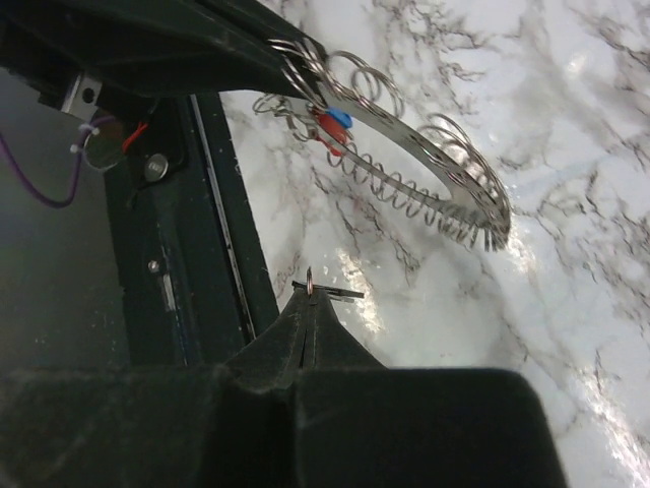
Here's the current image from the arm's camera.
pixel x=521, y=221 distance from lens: 26.7 centimeters
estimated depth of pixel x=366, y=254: 30.5 centimeters
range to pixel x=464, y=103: 29.8 centimeters
